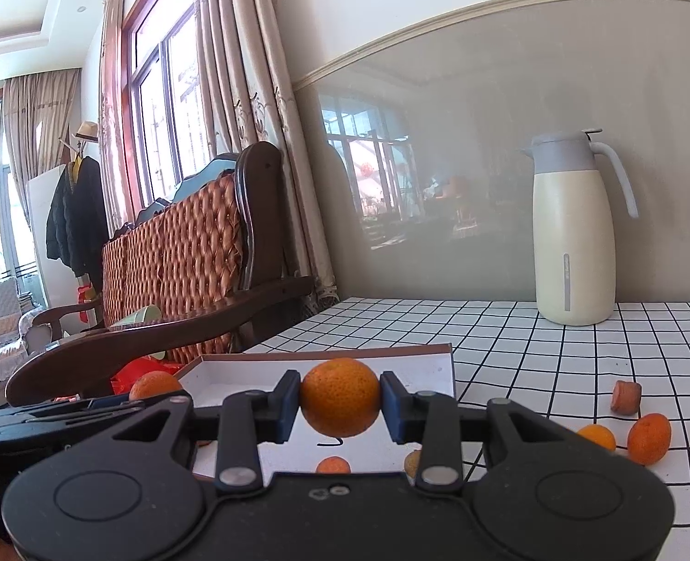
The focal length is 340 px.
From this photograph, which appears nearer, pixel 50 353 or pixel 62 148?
pixel 50 353

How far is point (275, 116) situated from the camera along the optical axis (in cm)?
76.6

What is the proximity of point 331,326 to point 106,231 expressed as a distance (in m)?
2.007

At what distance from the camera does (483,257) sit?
60.5cm

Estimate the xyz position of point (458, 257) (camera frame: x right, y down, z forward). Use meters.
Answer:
(0.218, -0.046, 0.638)

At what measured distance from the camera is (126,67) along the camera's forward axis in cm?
161.0

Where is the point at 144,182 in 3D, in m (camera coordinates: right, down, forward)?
(-1.221, -0.614, 1.785)

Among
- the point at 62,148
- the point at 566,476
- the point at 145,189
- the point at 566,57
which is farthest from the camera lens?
the point at 62,148

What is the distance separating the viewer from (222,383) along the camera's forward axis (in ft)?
1.419

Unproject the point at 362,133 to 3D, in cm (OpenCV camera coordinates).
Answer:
(3.9, -32.0, 69.9)

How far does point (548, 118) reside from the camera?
461 millimetres

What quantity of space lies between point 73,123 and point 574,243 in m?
4.170

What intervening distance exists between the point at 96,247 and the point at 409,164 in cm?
211.4

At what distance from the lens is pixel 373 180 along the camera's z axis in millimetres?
715

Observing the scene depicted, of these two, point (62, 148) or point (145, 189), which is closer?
point (145, 189)

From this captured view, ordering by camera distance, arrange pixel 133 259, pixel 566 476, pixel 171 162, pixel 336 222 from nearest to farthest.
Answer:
pixel 566 476 < pixel 336 222 < pixel 133 259 < pixel 171 162

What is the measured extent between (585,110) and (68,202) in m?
2.622

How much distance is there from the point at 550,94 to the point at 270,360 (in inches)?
23.93

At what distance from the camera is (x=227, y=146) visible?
33.76 inches

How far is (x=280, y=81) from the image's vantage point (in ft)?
2.389

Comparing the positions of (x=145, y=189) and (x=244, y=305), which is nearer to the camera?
(x=244, y=305)

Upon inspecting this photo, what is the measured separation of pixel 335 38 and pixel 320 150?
0.295 metres

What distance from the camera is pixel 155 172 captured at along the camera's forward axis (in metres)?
1.826
